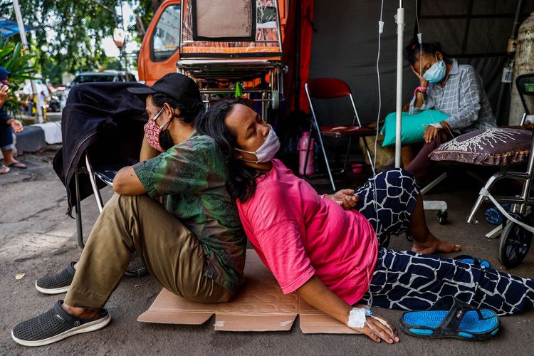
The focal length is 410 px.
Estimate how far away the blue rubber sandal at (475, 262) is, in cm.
208.4
